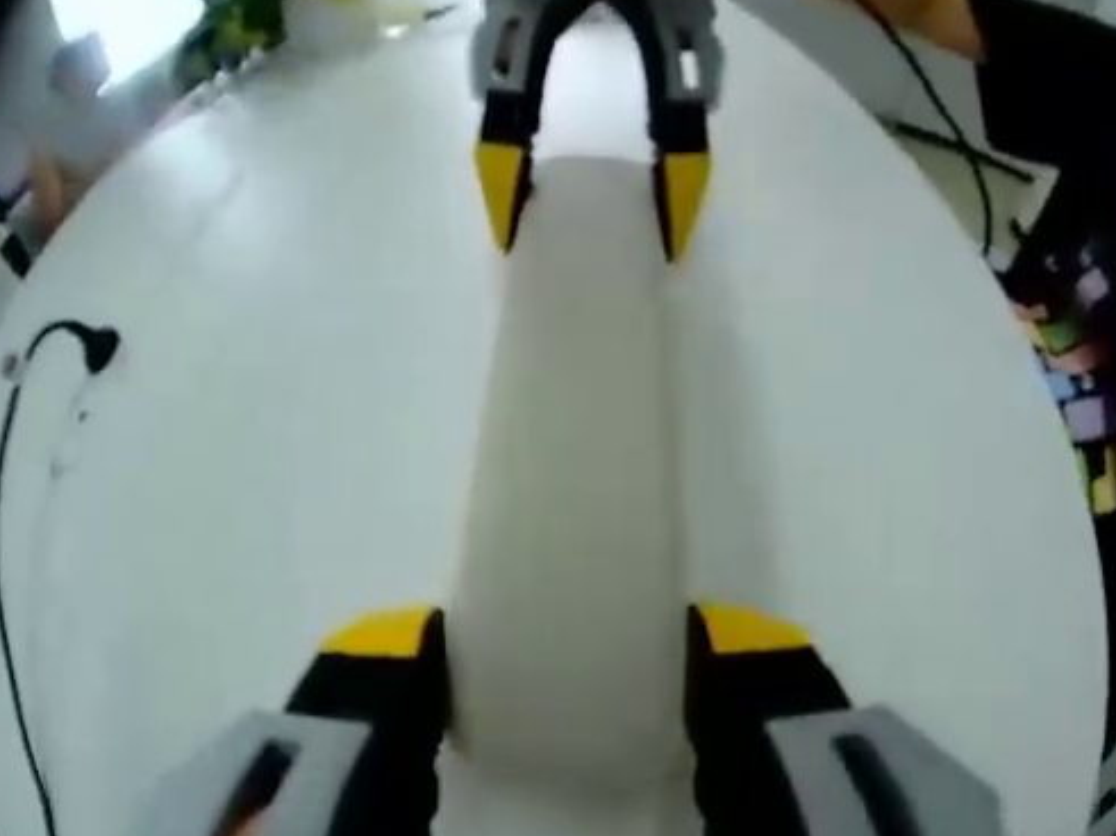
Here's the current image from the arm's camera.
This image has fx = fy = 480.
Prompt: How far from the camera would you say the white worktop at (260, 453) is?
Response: roughly 6.8 inches

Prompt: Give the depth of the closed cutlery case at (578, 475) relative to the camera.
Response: roughly 4.7 inches

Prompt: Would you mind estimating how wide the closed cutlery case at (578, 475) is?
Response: roughly 2.1 inches

